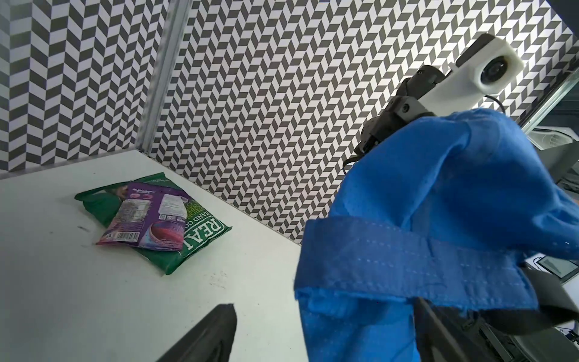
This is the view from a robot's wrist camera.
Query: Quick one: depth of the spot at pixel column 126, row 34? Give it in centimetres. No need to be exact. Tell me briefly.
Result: 45 centimeters, roughly.
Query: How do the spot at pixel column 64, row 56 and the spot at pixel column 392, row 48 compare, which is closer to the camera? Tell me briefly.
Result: The nearer one is the spot at pixel column 64, row 56.
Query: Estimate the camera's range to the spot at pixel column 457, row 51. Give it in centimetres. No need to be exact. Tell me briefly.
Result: It's about 55 centimeters away.
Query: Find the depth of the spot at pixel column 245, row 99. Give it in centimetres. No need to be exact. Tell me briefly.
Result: That's 63 centimeters.
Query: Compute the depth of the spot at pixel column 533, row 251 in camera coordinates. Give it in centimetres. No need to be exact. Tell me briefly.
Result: 13 centimeters.
